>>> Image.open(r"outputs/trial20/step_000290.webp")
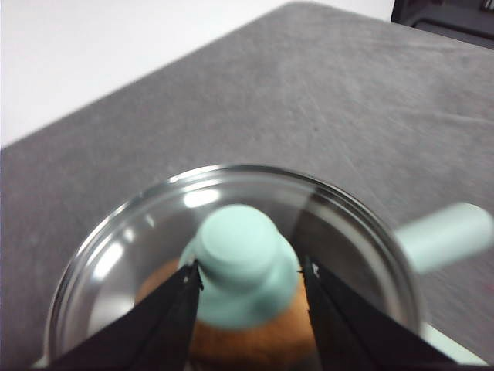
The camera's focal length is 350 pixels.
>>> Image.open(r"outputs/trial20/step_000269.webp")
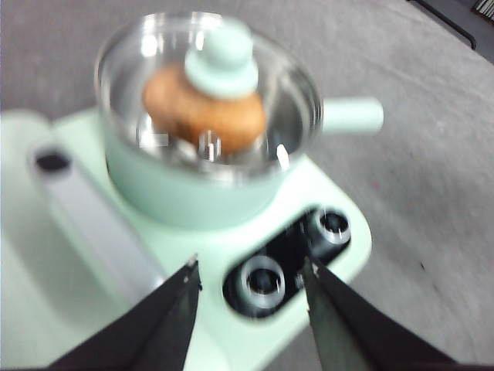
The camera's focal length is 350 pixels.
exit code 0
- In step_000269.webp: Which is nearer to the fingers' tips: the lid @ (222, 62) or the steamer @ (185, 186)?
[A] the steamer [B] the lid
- [A] the steamer
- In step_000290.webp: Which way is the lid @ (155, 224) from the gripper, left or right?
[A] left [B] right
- [A] left
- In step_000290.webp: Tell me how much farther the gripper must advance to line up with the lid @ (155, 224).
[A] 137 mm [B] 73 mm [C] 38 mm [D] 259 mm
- [B] 73 mm
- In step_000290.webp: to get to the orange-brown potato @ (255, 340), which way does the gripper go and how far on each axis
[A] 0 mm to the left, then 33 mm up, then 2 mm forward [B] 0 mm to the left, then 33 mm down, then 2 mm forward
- [B] 0 mm to the left, then 33 mm down, then 2 mm forward
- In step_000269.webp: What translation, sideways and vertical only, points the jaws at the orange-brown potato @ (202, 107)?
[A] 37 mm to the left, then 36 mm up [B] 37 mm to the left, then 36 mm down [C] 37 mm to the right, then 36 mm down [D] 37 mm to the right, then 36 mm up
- [A] 37 mm to the left, then 36 mm up
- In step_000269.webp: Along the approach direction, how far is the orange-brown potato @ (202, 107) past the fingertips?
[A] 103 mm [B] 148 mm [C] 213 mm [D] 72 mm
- [B] 148 mm
